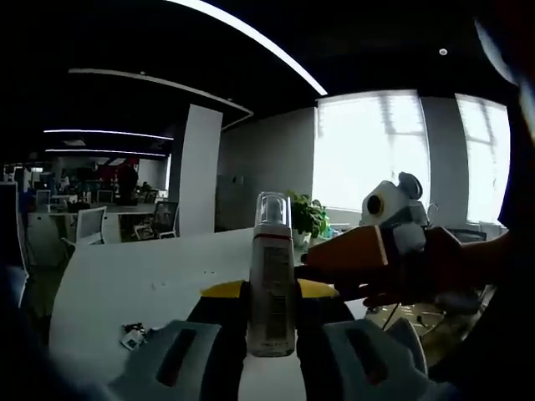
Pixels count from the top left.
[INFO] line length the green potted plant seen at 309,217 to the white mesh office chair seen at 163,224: 1.830 m
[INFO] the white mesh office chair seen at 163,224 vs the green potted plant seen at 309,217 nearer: The green potted plant
